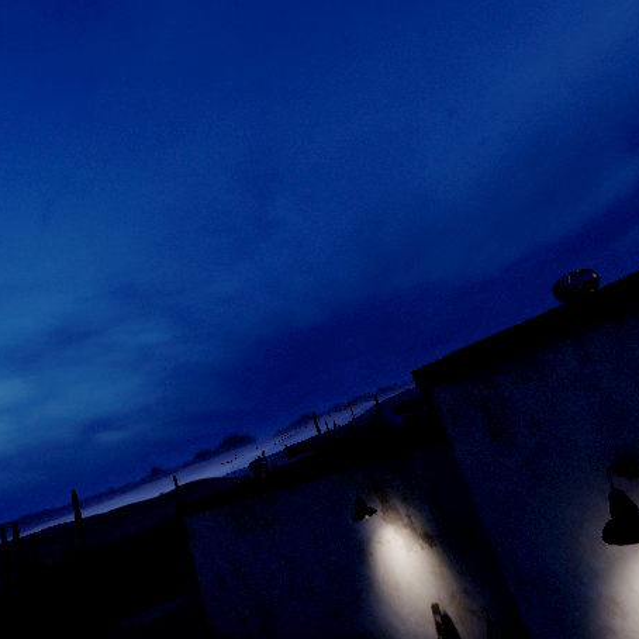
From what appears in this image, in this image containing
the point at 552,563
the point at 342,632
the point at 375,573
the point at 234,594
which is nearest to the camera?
the point at 552,563

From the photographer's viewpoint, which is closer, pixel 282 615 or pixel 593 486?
pixel 593 486

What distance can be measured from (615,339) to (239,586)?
11.2m

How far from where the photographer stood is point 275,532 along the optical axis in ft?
33.9

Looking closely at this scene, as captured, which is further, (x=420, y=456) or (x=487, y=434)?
(x=420, y=456)

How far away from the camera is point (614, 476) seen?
12.2ft

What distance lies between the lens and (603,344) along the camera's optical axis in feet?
12.1

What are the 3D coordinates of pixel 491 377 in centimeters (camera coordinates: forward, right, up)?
(447, 178, -59)

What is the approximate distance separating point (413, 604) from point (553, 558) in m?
4.27

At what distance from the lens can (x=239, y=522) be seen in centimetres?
1139

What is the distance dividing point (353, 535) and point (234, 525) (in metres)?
4.28

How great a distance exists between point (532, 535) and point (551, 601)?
617 millimetres

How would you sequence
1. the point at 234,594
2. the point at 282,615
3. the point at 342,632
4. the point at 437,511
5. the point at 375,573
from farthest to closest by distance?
the point at 234,594
the point at 282,615
the point at 342,632
the point at 375,573
the point at 437,511

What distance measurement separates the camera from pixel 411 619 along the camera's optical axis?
7.65 metres

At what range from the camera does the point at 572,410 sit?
12.9 ft

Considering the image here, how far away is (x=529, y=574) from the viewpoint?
438 cm

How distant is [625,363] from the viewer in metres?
3.58

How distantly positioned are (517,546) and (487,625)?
8.46 ft

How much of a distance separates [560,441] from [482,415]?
2.59 feet

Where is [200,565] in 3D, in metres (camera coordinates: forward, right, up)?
(13.10, -3.21, -6.80)

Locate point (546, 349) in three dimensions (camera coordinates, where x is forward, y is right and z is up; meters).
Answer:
(4.04, 2.13, -0.28)

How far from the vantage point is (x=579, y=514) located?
3977 mm
